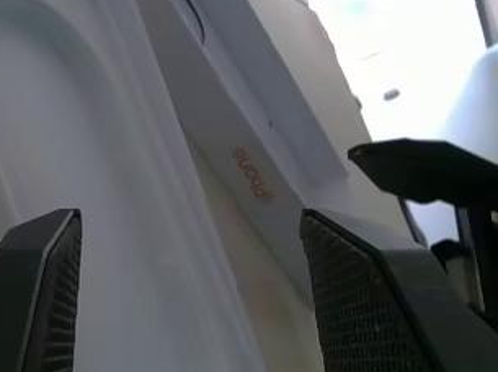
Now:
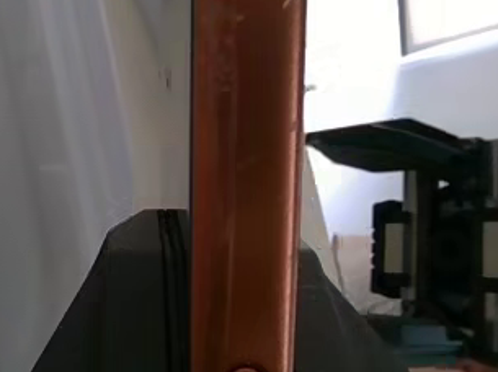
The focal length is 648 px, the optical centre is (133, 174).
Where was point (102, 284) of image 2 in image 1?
on the gripper
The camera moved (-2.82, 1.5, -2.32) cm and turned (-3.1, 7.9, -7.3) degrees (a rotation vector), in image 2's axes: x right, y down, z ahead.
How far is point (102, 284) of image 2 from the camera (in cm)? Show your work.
Same point in image 1: it moves with the camera, so can't triangulate
Depth by eye ≈ 7.4 cm
